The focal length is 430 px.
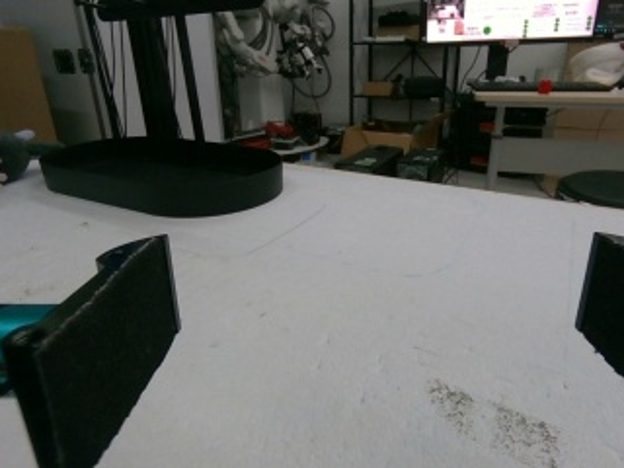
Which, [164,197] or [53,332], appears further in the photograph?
[164,197]

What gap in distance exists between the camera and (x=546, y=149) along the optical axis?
66.13 inches

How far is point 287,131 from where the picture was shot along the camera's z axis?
2728mm

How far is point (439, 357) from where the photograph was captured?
19.7 cm

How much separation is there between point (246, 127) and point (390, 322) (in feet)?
9.451

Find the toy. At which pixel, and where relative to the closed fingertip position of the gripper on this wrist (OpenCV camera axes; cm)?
[10, 156], offset (-35.4, -9.4, 37.9)

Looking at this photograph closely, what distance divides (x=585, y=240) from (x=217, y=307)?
268 mm

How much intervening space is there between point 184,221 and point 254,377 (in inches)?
8.40

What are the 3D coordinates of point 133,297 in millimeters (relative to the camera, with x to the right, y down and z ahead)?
(-32, 12, 79)

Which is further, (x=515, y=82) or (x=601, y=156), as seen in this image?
(x=601, y=156)

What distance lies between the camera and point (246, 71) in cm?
272.3

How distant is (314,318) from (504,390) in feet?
0.324

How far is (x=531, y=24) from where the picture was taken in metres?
1.487

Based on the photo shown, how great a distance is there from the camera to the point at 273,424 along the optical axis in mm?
167

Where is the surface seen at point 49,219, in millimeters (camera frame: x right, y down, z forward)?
(-233, -13, 386)

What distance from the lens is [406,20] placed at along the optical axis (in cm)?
290.7

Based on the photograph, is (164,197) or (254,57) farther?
(254,57)

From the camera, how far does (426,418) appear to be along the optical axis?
0.165m

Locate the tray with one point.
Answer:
(162, 176)
